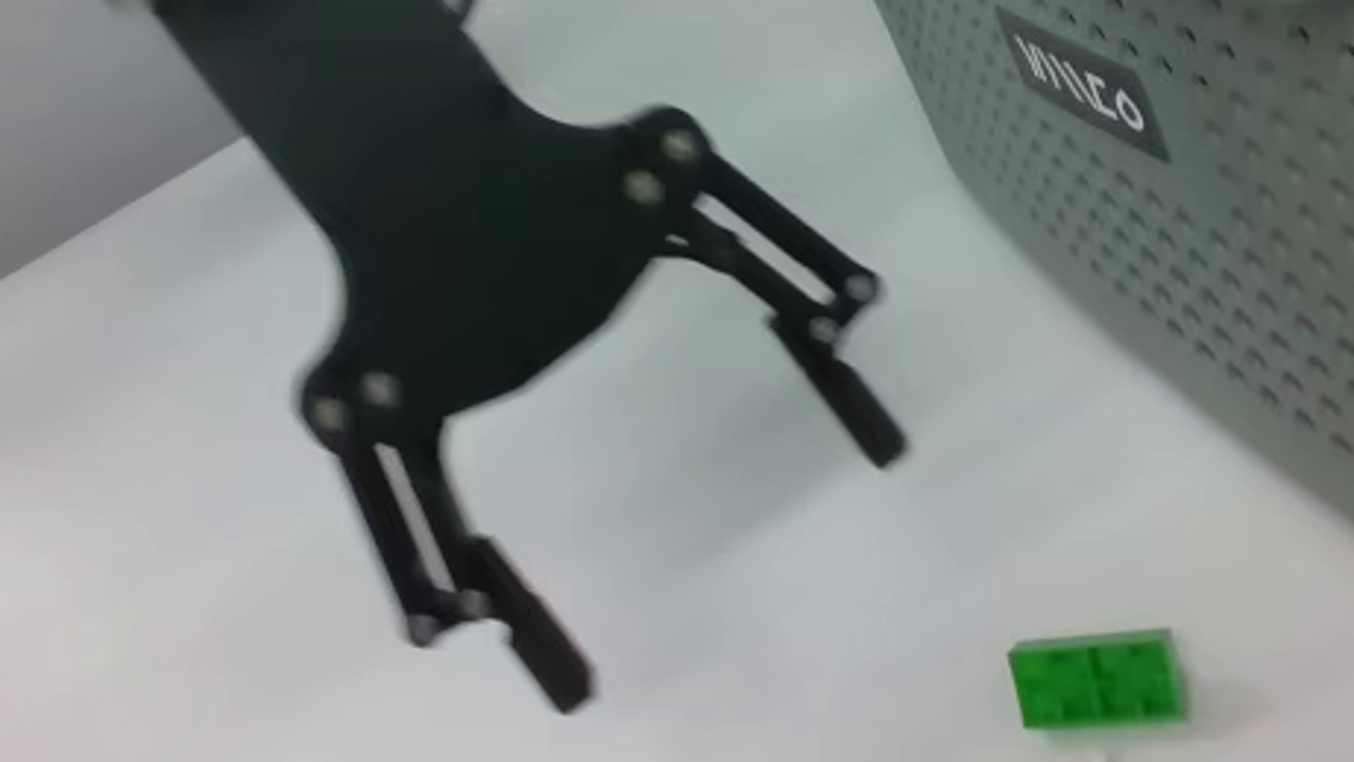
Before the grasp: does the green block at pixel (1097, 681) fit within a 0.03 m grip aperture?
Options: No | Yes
Yes

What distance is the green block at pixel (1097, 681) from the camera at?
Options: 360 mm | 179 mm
360 mm

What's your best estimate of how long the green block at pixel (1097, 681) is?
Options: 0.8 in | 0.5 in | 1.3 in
1.3 in

